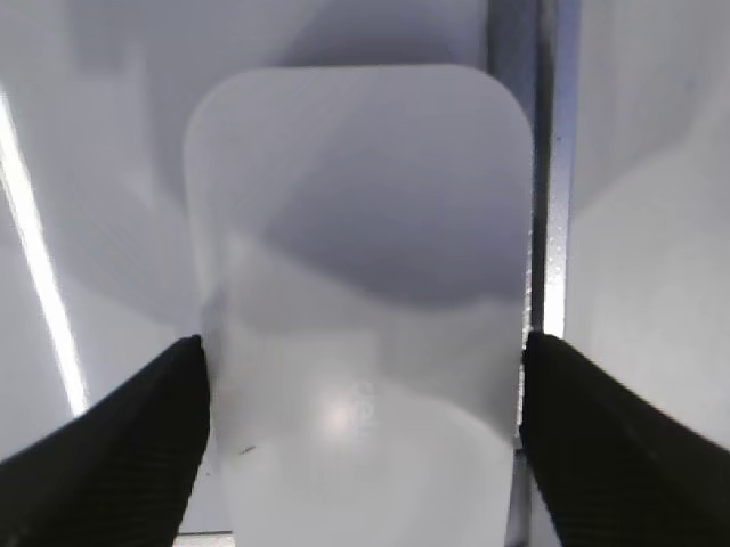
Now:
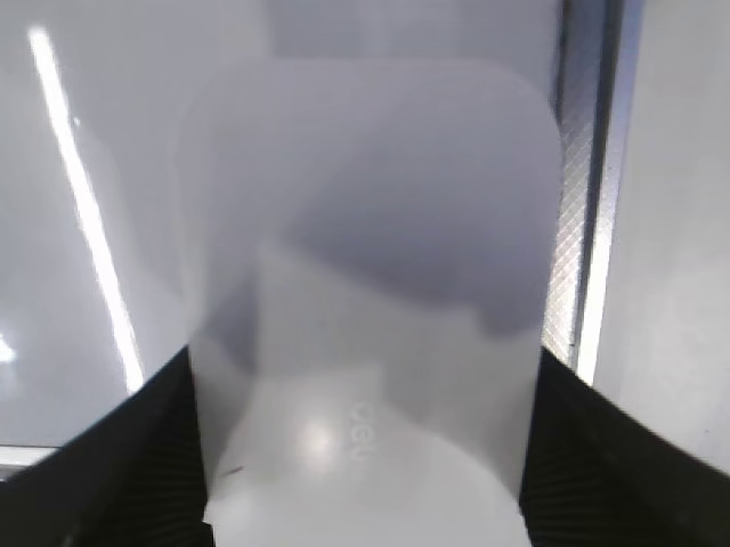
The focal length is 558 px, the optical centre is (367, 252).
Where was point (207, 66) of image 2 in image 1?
[42, 51]
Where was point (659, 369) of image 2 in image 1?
hidden
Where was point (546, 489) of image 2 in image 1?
on the gripper
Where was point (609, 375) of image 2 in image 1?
hidden
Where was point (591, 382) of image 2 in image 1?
hidden
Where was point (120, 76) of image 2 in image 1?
out of view
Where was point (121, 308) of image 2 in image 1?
out of view
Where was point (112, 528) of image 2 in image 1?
on the gripper
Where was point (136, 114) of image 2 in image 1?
out of view
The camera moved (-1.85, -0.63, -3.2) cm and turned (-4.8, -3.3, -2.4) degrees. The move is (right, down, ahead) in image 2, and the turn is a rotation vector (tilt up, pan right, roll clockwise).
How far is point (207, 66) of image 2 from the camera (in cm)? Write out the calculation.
Match in image 1: (42, 51)
Lens distortion: small
Corrected for the turn = (42, 51) rotated by (4.8, 3.3, 2.4) degrees = (83, -9)
Shift in x = 83 - 207 = -124 px
Pixels from centre = 83 - 367 = -284 px
Depth = (focal length * move right - pixels from centre * move ahead) / shift = (558 * (-1.85) - (-284) * (-3.2)) / (-124) = (-1032.3 - 908.8) / (-124) = -1941.1 / (-124) = 15.7 cm
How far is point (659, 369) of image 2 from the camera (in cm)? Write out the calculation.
Match in image 1: hidden, so can't triangulate
Depth: about 19.3 cm
